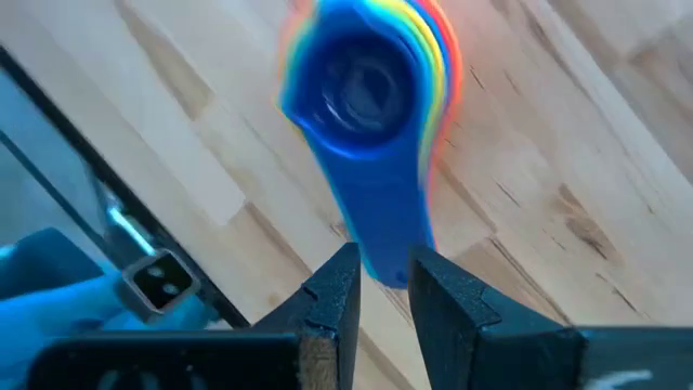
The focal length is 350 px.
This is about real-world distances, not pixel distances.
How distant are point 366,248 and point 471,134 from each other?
0.296 feet

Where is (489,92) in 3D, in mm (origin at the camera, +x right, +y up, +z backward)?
(75, 56, -191)

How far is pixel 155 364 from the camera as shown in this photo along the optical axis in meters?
0.034

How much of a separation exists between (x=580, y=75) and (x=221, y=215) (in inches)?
10.15

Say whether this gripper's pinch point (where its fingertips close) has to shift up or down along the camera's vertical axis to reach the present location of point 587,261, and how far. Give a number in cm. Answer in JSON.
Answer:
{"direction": "down", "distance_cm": 2.0}

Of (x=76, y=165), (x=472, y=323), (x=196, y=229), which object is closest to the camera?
(x=472, y=323)

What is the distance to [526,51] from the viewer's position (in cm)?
17.9

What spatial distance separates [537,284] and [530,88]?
0.119m

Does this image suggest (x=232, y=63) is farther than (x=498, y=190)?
Yes

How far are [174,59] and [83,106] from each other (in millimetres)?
112

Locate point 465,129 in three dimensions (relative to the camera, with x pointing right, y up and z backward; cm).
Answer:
(6.4, 3.8, -20.1)

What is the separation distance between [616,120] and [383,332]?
0.665 ft

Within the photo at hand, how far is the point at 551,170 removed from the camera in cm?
19.3

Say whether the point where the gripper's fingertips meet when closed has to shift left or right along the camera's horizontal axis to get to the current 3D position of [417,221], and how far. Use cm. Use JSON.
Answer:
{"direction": "right", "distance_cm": 1.8}

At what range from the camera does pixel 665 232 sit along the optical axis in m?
0.185

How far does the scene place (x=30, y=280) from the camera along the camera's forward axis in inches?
40.64

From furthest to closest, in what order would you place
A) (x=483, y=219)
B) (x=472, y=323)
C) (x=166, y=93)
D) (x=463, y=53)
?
(x=166, y=93) > (x=483, y=219) > (x=463, y=53) > (x=472, y=323)

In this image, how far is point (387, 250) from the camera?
0.566 ft

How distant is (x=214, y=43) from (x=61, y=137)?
197 millimetres

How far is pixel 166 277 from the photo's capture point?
28.7 cm

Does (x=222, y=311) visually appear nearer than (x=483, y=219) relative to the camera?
No

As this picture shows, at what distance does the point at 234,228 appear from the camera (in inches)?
11.18

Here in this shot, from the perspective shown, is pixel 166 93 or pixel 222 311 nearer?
pixel 166 93

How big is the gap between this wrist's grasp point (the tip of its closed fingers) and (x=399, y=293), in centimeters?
15.5

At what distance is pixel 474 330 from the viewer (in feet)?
0.199

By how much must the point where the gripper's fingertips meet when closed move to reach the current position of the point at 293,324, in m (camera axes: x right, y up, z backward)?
(-0.021, -0.003, 0.049)

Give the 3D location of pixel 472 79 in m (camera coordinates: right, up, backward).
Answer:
(0.065, 0.063, -0.191)
